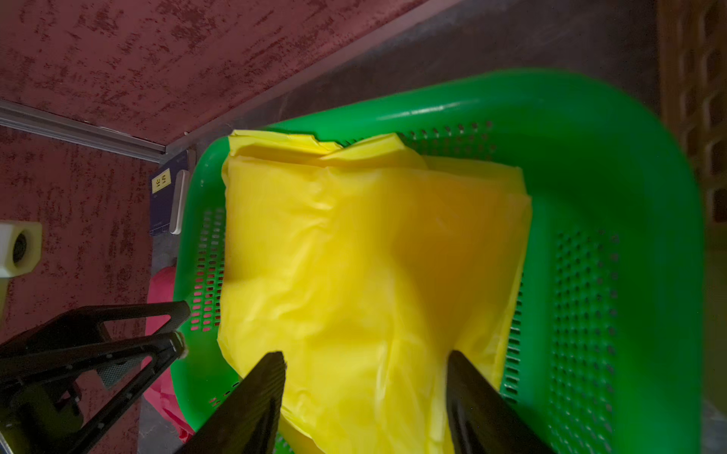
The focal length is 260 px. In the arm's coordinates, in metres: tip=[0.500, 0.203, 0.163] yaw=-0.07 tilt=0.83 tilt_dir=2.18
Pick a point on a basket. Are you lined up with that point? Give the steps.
Basket: pixel (629, 157)
Spot straight below the gripper: (417, 336)
Error right in the picture ≈ 0.089 m
Error up in the picture ≈ 0.073 m
Picture right, in the arm's axes = (cos(yaw), sin(yaw)) = (cos(-0.07), sin(-0.07)) = (0.998, -0.070)
Picture up, in the arm's axes = (-sin(yaw), cos(yaw)) = (0.070, 0.998)
Move = error right × picture right + error up × picture up = 0.089 × (0.998, -0.070) + 0.073 × (0.070, 0.998) = (0.094, 0.067) m
Goal = tip + move = (0.500, 0.203) + (0.094, 0.067) = (0.594, 0.270) m
Distance to move = √(0.094² + 0.067²) = 0.115 m
Lined up (within 0.02 m)? 0.115 ≥ 0.02, so no
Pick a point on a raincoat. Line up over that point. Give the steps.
Raincoat: pixel (373, 255)
Spot straight below the gripper: (417, 336)
Error right in the picture ≈ -0.025 m
Error up in the picture ≈ 0.041 m
Picture right, in the arm's axes = (cos(yaw), sin(yaw)) = (cos(-0.07), sin(-0.07)) = (0.998, -0.070)
Picture up, in the arm's axes = (-sin(yaw), cos(yaw)) = (0.070, 0.998)
Move = error right × picture right + error up × picture up = -0.025 × (0.998, -0.070) + 0.041 × (0.070, 0.998) = (-0.022, 0.043) m
Goal = tip + move = (0.500, 0.203) + (-0.022, 0.043) = (0.478, 0.246) m
Distance to move = √((-0.022)² + 0.043²) = 0.048 m
Lined up before moving (within 0.02 m)? 0.048 ≥ 0.02, so no
